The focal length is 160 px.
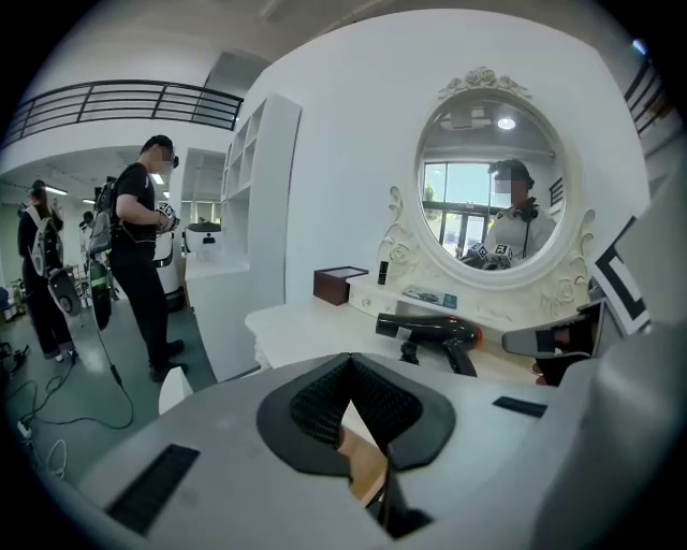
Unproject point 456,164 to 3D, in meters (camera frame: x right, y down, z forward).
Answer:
(0.343, -0.345, 0.394)

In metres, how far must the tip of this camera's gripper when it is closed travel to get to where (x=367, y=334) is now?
0.296

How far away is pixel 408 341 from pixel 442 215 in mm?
394

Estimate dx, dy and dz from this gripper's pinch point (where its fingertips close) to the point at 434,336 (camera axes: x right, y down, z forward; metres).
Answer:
(0.166, 0.072, 0.181)

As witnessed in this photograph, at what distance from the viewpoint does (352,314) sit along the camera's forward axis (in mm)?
484

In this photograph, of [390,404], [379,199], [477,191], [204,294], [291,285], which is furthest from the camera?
[291,285]

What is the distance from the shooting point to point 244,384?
0.064m

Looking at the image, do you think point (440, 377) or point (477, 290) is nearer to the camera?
point (440, 377)

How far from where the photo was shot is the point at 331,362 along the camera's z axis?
94mm

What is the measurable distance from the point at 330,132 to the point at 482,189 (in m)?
0.769

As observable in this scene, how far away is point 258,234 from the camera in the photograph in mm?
884

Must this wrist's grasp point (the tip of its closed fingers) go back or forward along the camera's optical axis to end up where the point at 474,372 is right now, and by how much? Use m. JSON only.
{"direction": "forward", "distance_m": 0.094}

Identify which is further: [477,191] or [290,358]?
[477,191]

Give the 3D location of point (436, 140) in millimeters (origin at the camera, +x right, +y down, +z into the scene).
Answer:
(296, -447, 406)

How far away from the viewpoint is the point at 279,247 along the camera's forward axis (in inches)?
39.90

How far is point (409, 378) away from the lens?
0.234 ft

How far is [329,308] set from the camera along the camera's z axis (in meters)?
0.508

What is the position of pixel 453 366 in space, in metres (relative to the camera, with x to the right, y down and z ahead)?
(0.191, 0.166, 0.238)

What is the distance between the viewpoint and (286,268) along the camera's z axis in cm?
107.1

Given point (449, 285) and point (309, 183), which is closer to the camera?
point (449, 285)

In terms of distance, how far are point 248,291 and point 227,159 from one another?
1.428 metres

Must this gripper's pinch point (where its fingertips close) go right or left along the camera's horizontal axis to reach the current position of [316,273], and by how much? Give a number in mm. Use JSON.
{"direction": "left", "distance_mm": 120}

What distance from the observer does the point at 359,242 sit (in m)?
0.667

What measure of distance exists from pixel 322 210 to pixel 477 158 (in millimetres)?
679

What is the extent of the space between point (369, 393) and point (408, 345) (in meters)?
0.253

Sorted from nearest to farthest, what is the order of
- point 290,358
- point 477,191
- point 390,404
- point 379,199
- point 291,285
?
point 390,404, point 290,358, point 477,191, point 379,199, point 291,285

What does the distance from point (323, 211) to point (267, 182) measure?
16.95 inches
